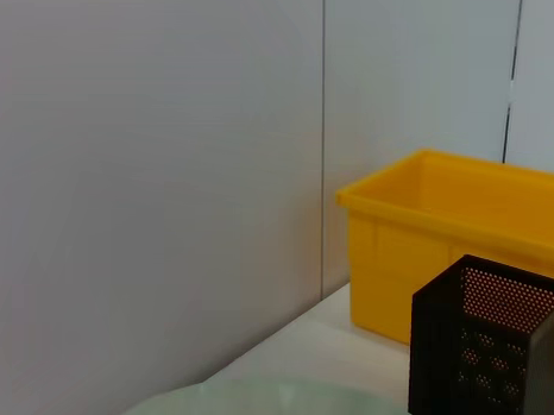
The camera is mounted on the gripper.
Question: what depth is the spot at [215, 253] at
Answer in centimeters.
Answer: ~52.0 cm.

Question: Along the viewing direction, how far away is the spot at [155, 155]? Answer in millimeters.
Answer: ~453 mm.

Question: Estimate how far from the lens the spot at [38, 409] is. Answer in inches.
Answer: ~17.0 in.

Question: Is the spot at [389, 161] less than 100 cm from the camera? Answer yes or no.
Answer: Yes.

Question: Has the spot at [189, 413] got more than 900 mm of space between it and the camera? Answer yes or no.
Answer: No.

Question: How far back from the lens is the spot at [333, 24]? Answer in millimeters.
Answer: ~568 mm.

